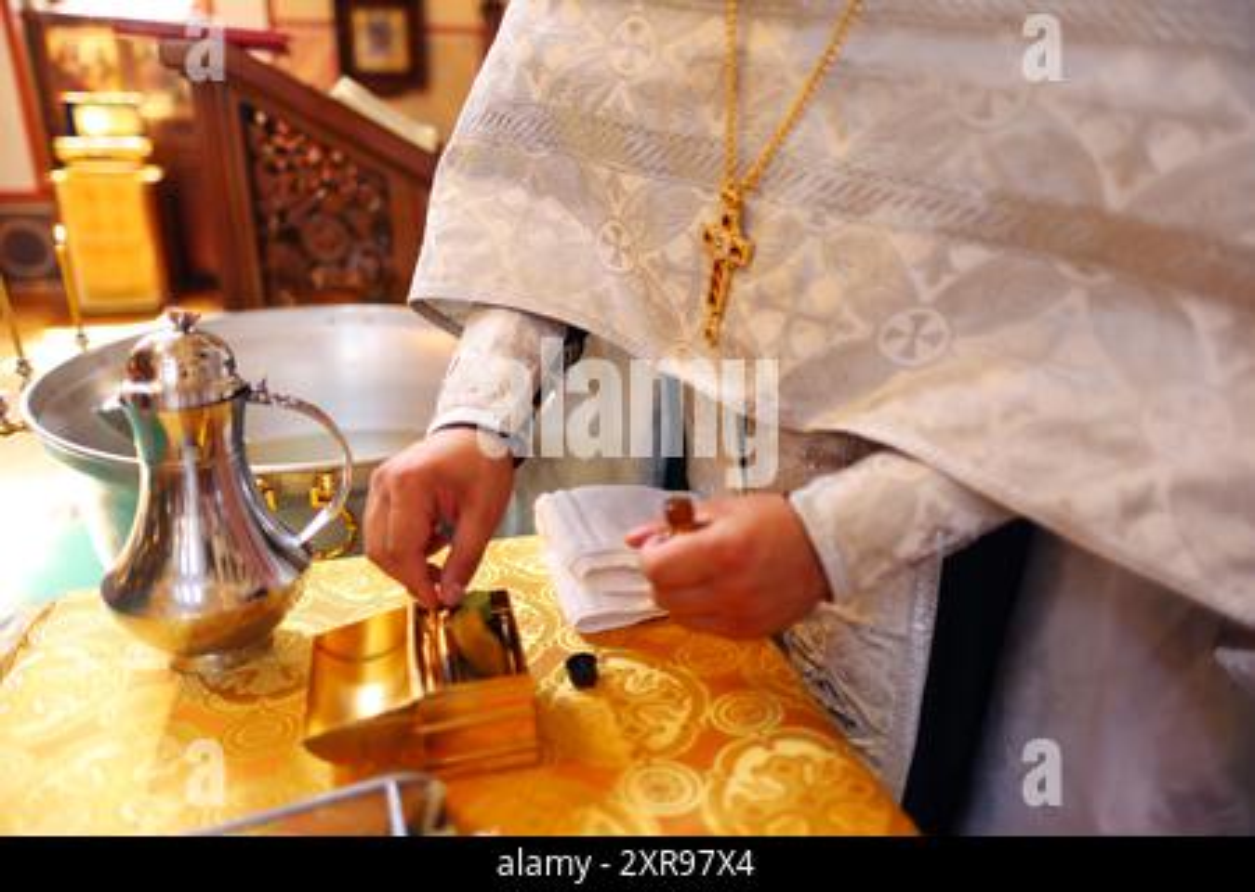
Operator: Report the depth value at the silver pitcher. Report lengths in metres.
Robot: around 1.00 metres
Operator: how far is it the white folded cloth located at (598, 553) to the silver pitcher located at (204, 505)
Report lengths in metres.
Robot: around 0.32 metres
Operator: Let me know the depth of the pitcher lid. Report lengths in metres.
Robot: around 0.96 metres
